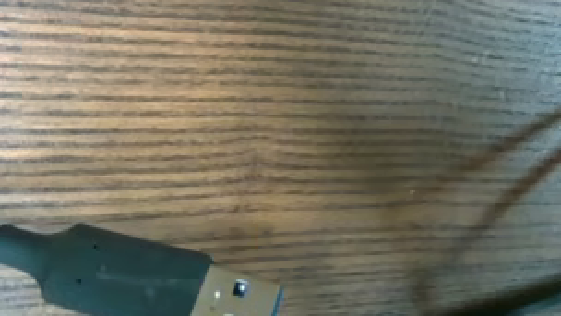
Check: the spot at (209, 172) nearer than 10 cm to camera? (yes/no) No.
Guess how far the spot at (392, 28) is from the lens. It's roughly 12.7 cm from the lens.
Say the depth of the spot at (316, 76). The spot at (316, 76) sits about 12.5 cm away.
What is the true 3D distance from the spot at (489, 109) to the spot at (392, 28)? They're about 3.2 cm apart.
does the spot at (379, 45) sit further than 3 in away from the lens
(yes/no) Yes.
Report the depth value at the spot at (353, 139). Close to 13.1 cm.
